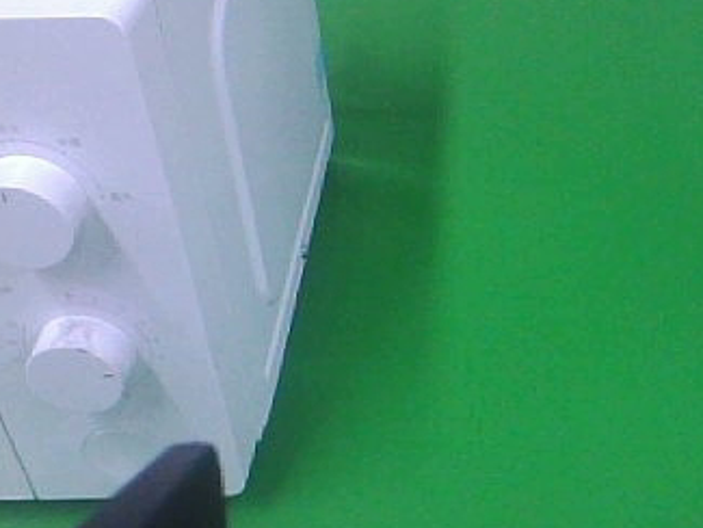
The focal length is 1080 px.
The depth of pixel 611,9 is 78.5 centimeters.
Between pixel 126,403 and pixel 282,215, the greater distance from the camera belongs to pixel 282,215.
The camera's distance to pixel 492,271 comes out to 58.9 centimeters.
The camera is separated from pixel 492,397 by 52.5 centimeters.
From the viewpoint of this photo, pixel 247,340 is 48.3 centimeters away.
Measured point to point, pixel 282,215 and pixel 492,397 are 13.8 centimeters apart.
The distance between the lens and pixel 182,72 is 39.2 centimeters.
The actual distance between pixel 611,9 and pixel 247,340 is close to 44.4 centimeters.
